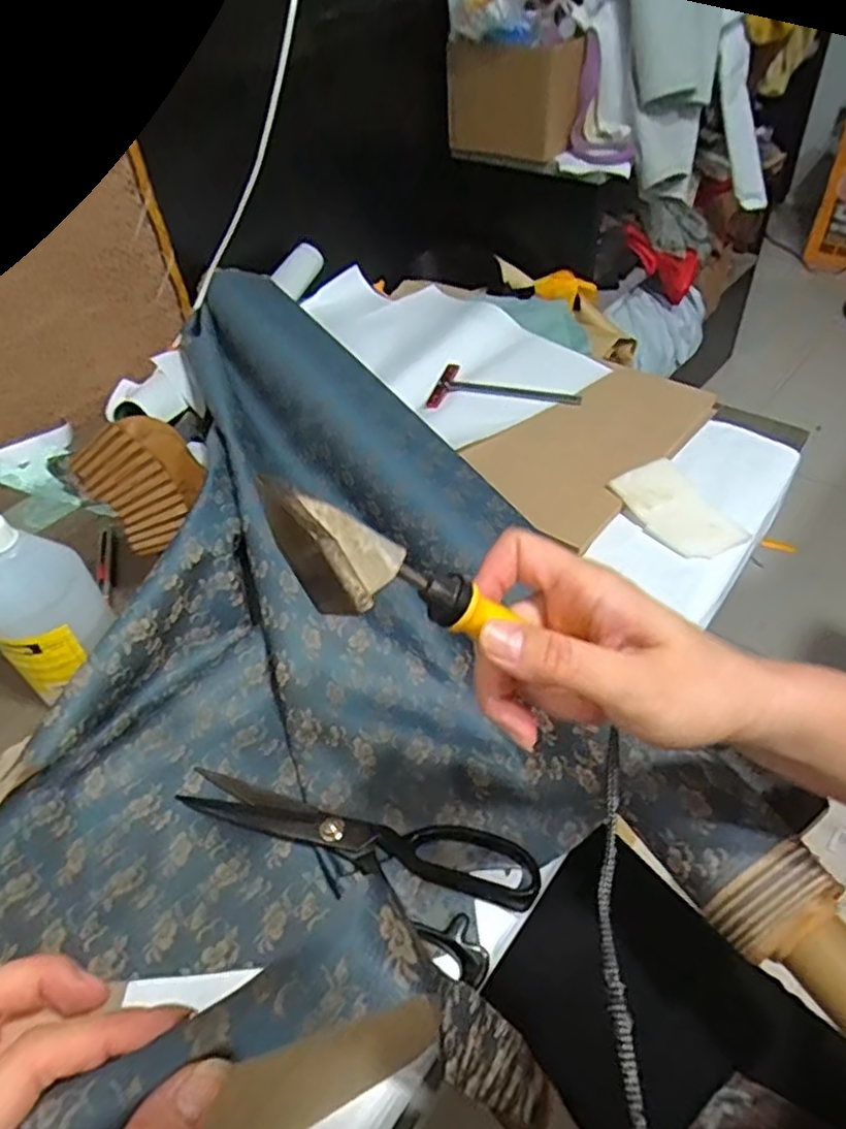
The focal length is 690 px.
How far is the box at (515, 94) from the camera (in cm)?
116.7
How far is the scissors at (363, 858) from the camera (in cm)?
46.4
